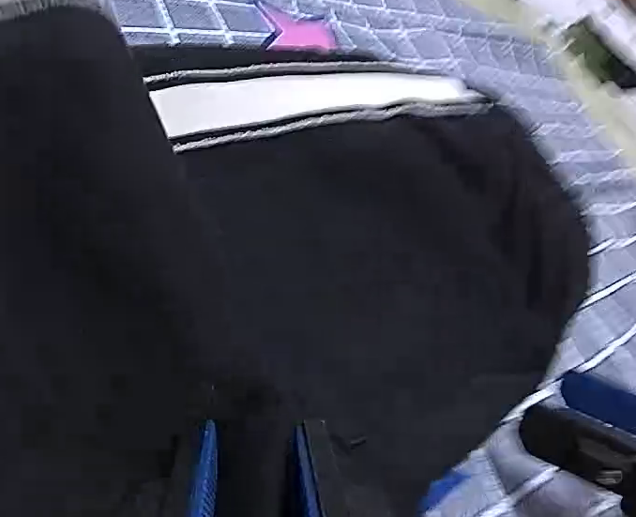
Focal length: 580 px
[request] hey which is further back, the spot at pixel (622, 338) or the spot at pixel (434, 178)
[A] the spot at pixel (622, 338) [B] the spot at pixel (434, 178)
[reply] A
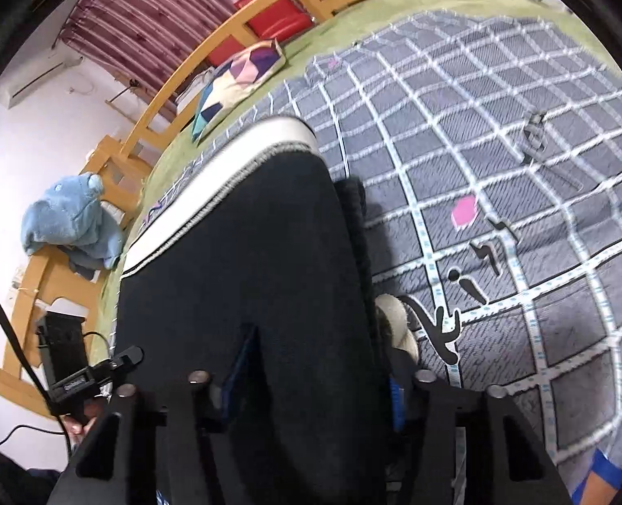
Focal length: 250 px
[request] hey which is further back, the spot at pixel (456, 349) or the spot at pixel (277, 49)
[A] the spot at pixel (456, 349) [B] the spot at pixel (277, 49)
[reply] B
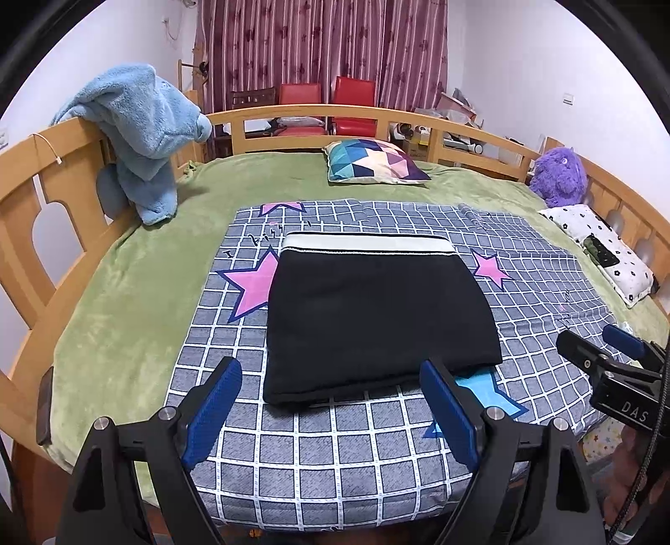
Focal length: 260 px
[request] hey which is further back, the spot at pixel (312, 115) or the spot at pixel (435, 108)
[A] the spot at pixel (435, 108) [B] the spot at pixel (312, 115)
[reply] A
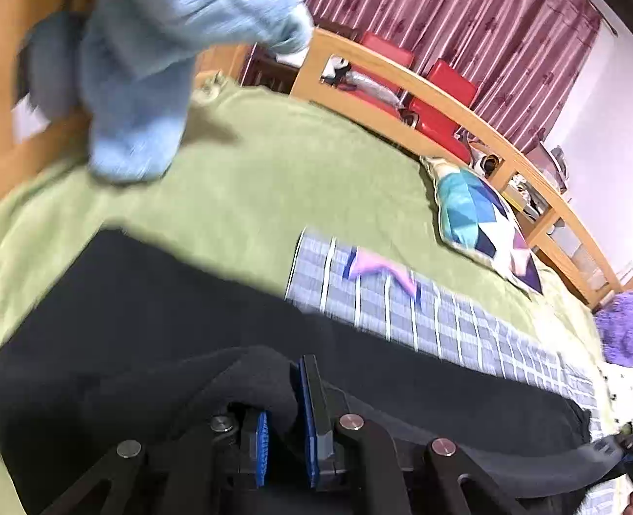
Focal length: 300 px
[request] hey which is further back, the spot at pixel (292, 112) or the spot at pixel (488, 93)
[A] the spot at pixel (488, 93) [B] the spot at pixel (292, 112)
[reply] A
